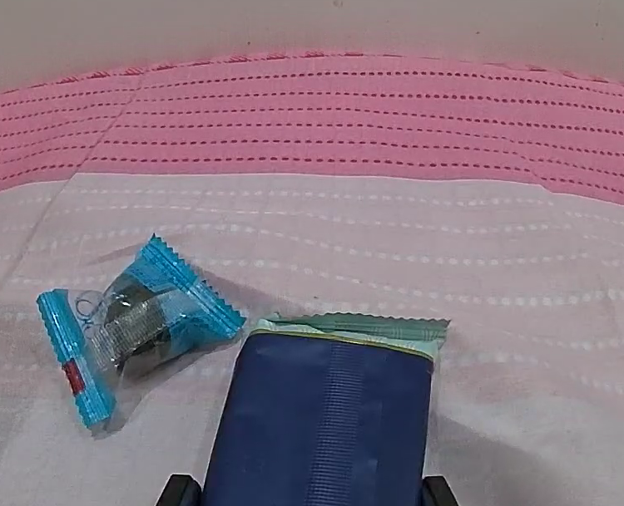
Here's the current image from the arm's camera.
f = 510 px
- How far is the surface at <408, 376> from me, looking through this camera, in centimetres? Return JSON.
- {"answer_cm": 12.2}
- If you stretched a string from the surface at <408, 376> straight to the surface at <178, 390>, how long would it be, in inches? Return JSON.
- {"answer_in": 2.9}
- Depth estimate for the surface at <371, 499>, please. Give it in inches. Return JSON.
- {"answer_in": 3.9}
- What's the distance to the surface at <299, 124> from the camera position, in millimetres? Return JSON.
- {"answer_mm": 292}
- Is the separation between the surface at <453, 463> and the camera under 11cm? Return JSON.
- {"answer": false}
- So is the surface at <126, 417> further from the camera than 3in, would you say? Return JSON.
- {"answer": true}
